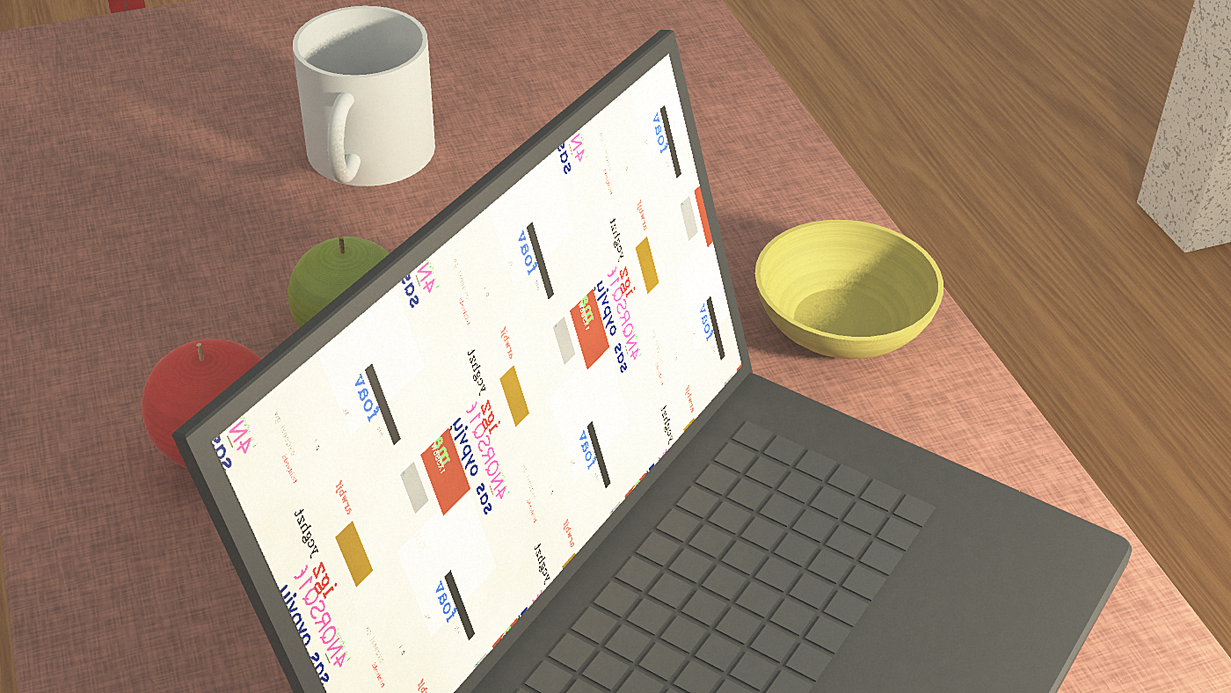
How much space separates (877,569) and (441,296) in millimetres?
266

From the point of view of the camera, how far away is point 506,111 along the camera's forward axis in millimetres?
1122

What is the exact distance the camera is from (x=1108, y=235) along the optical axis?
2327 millimetres

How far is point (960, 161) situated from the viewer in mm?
2452

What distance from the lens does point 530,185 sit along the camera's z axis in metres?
0.74

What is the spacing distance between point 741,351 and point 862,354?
0.223ft

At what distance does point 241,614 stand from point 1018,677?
0.37m

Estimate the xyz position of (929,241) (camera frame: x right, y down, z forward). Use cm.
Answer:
(44.1, -14.7, 231.0)

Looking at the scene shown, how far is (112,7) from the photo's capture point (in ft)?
7.30

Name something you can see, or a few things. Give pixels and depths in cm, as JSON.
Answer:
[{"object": "mug", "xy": [369, 108], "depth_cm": 101.8}]

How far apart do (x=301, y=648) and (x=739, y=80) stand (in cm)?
61.8

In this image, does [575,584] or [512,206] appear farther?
[575,584]

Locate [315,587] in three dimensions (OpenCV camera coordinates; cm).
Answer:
(-12.1, 9.7, 66.3)

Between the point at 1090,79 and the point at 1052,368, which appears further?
the point at 1090,79

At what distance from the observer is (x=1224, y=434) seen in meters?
2.04

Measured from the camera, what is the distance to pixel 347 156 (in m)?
1.04

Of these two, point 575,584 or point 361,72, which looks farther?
point 361,72

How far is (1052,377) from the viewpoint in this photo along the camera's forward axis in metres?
2.11
